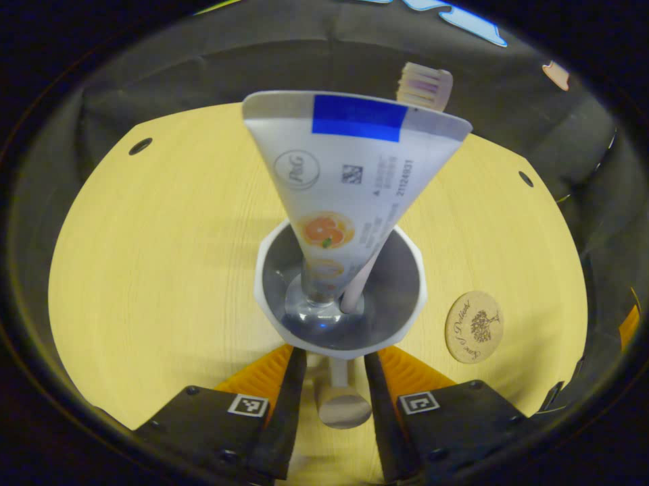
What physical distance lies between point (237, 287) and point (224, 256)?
3.9 centimetres

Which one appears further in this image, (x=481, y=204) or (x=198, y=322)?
(x=481, y=204)

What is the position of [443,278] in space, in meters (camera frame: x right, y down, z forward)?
(0.135, 0.045, 0.216)

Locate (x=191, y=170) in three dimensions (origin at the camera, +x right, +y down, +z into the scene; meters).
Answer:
(-0.190, -0.119, 0.251)

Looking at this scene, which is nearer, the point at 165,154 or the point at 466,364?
the point at 466,364

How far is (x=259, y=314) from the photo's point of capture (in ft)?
0.597

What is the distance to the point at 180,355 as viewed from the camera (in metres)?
0.149

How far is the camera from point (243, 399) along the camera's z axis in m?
0.060

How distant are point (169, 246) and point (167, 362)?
0.474 ft

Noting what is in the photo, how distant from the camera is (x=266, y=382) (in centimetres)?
8.2

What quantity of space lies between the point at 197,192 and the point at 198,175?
0.119 feet

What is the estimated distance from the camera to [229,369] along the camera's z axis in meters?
0.153

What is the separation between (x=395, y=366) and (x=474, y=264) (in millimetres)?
208

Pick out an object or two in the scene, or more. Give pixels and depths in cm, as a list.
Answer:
- toothpaste tube (352, 195): 5.4 cm

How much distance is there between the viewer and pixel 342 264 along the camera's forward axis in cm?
8.5

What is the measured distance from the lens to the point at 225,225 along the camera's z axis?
0.714 ft

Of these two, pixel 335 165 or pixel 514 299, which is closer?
pixel 335 165

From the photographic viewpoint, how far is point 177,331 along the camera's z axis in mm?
160
